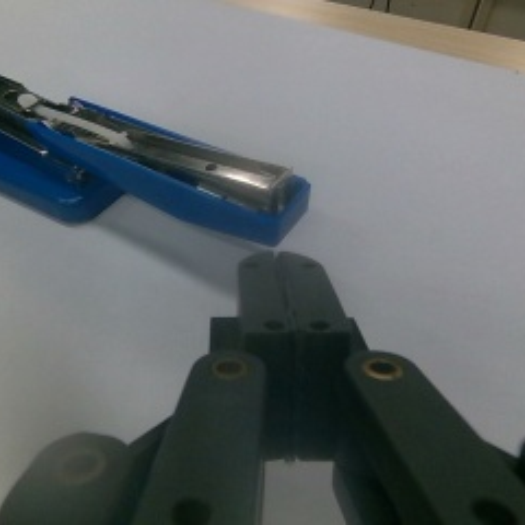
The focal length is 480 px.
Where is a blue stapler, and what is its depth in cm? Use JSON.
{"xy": [64, 156], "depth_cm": 18.7}
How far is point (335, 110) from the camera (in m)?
0.25
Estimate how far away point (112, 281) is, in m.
0.17
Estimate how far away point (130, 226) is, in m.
0.19
